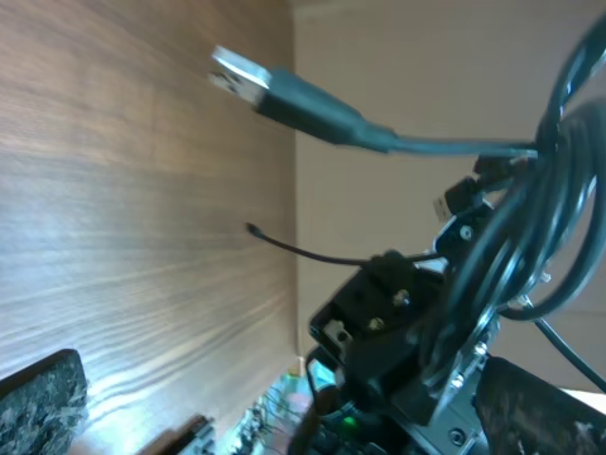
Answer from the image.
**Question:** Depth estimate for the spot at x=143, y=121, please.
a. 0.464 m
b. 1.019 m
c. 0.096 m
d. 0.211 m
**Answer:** a

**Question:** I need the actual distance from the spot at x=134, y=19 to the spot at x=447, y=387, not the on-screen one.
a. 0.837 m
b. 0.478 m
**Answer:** b

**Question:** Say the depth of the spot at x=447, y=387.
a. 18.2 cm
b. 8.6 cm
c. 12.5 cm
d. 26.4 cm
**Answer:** a

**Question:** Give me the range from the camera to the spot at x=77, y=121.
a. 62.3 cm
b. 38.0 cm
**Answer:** b

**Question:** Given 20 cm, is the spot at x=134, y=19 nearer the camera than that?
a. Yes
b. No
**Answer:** b

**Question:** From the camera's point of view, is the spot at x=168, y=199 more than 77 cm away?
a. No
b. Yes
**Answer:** a

